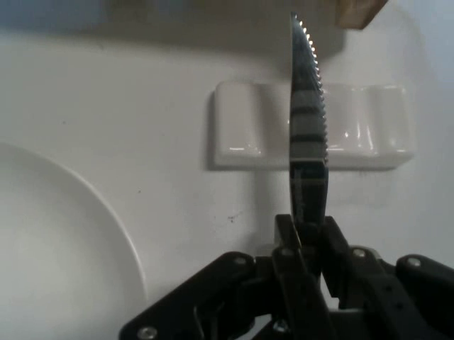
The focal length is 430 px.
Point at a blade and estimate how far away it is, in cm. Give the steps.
Location: (308, 120)
Opposite edges: (289, 119), (325, 119)
Apparent size = 325 - 289 = 36 px
Actual size ~ 1.4 cm
Distance from the camera = focal length * actual size / apparent size = 430 * 1.4 / 36 = 16.7 cm
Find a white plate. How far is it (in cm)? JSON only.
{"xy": [72, 285], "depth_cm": 20.4}
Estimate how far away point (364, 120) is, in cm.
22.0
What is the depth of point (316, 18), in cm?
25.0
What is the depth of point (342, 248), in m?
0.145
